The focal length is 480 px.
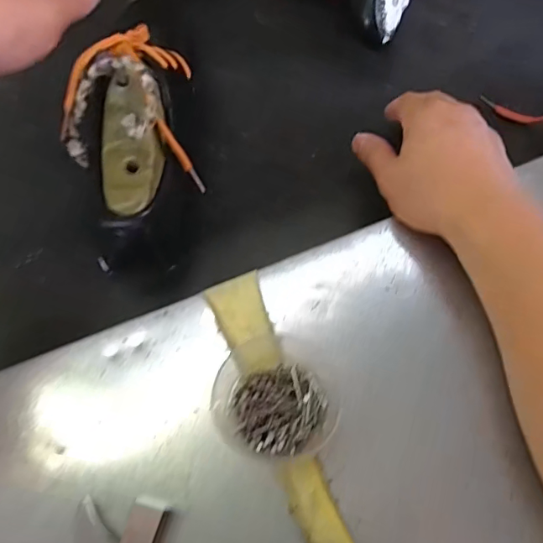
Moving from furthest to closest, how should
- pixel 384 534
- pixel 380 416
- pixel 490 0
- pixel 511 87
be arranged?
pixel 490 0
pixel 511 87
pixel 380 416
pixel 384 534

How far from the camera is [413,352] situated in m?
0.298

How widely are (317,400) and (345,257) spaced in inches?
4.23

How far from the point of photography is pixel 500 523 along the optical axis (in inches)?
9.82

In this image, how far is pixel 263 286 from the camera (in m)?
0.318

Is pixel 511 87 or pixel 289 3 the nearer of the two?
pixel 511 87

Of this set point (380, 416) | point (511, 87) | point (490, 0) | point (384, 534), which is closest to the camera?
point (384, 534)

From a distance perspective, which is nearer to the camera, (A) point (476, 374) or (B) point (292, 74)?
(A) point (476, 374)

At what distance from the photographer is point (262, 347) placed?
0.992 feet

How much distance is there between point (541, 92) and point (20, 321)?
0.475 m

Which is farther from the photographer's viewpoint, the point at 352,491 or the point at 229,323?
the point at 229,323

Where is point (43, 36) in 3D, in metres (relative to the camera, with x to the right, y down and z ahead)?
(-0.133, -0.138, 0.296)

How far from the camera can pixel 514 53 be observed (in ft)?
1.454

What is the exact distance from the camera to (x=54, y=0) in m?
0.306

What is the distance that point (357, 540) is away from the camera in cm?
25.4

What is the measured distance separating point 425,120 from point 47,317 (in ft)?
1.010

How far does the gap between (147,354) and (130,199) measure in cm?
9.7

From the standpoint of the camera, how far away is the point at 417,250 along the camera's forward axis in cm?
32.4

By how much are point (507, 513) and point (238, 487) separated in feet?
0.489

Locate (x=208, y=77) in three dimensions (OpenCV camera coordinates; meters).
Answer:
(-0.053, -0.166, 0.422)

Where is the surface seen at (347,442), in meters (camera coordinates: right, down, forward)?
(0.046, 0.101, 0.278)

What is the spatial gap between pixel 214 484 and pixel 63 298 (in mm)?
192

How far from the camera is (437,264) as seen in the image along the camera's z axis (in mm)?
319
